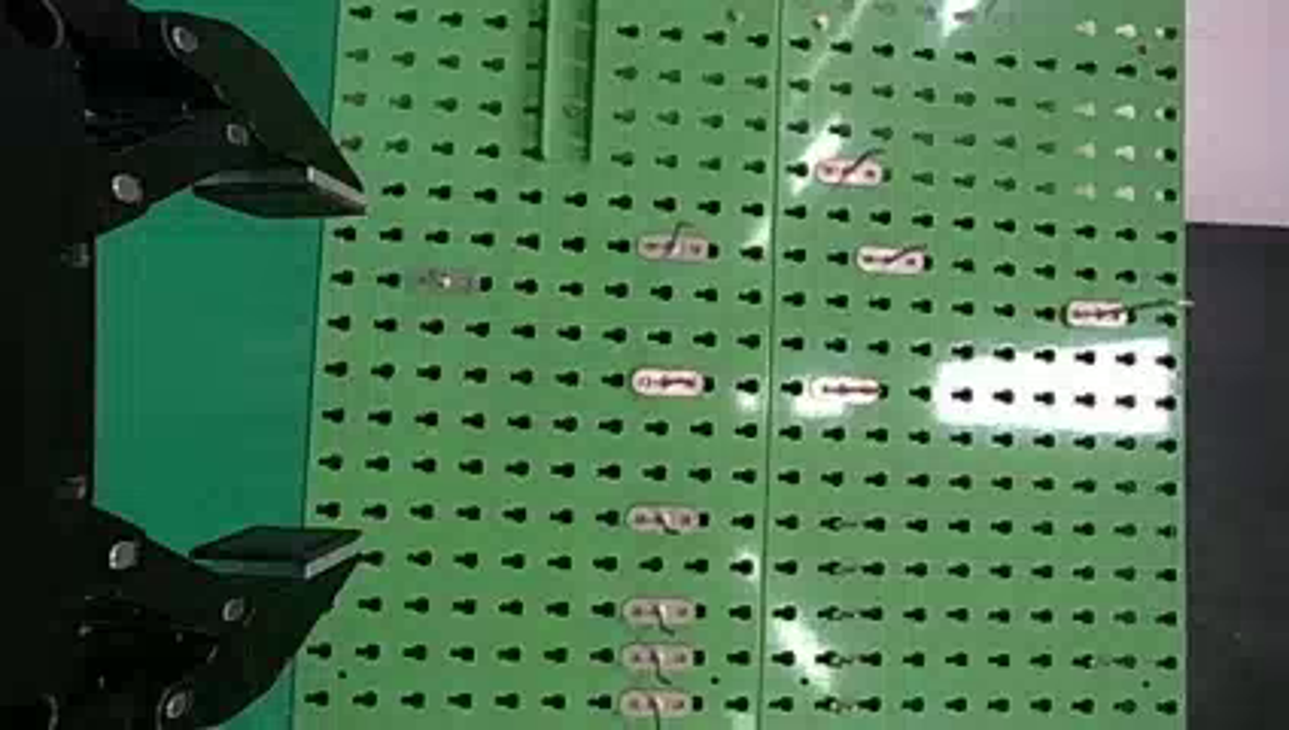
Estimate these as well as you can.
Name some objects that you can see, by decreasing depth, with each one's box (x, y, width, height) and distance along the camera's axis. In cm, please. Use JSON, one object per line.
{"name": "beige metal hook plate", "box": [1064, 301, 67, 27], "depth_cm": 78.5}
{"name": "beige metal hook plate", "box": [815, 158, 70, 31], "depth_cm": 77.6}
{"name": "beige metal hook plate", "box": [857, 246, 70, 31], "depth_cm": 77.5}
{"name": "beige metal hook plate", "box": [809, 377, 73, 28], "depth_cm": 76.7}
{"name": "green metal pegboard", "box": [298, 0, 885, 727], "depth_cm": 76.4}
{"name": "beige metal hook plate", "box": [638, 231, 73, 31], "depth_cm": 76.0}
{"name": "beige metal hook plate", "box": [632, 368, 73, 30], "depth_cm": 75.2}
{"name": "beige metal hook plate", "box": [626, 505, 76, 30], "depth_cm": 74.9}
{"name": "beige metal hook plate", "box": [623, 599, 73, 28], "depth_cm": 74.6}
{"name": "beige metal hook plate", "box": [620, 645, 76, 30], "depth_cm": 74.3}

